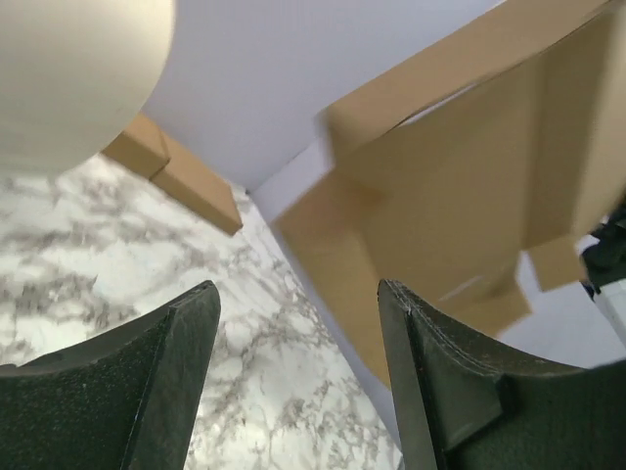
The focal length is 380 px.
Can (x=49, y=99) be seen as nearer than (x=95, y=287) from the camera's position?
Yes

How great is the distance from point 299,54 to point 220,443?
2.196ft

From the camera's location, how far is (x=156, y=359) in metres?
0.090

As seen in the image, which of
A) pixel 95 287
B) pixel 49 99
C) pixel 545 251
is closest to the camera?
pixel 49 99

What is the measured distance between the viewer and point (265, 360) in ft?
1.874

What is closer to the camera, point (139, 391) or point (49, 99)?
point (139, 391)

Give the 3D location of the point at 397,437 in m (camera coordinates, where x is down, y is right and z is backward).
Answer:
(0.438, 0.180, -0.849)

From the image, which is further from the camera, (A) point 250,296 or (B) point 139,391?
(A) point 250,296

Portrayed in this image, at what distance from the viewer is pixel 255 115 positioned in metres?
0.816

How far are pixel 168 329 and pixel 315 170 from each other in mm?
943

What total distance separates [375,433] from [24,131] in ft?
2.478

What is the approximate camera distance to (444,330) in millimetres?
92

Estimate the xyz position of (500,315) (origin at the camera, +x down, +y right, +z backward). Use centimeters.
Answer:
(9.5, 23.0, -47.8)

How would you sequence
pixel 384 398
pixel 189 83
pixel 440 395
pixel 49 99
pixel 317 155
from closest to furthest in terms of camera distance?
pixel 440 395, pixel 49 99, pixel 189 83, pixel 384 398, pixel 317 155

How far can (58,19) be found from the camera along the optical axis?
7.79 inches

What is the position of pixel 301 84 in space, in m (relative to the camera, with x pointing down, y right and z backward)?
(-0.331, -0.032, -0.814)

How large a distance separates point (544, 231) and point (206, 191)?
1.725 ft

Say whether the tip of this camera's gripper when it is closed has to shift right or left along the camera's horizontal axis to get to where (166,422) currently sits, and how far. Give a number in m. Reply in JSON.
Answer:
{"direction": "left", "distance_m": 0.030}

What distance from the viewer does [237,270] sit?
26.60 inches

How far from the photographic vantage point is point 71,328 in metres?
0.325

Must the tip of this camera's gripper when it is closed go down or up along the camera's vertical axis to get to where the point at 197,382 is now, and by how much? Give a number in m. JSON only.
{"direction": "down", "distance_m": 0.026}

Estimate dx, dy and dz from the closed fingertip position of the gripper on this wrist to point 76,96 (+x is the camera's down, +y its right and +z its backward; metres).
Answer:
(-0.108, -0.143, -0.088)

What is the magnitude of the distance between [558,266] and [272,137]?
0.672m

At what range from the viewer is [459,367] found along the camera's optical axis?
68 millimetres

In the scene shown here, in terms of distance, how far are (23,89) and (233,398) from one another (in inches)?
14.53

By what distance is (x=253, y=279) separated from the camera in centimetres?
71.5

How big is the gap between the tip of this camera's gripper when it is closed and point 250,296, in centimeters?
52.9
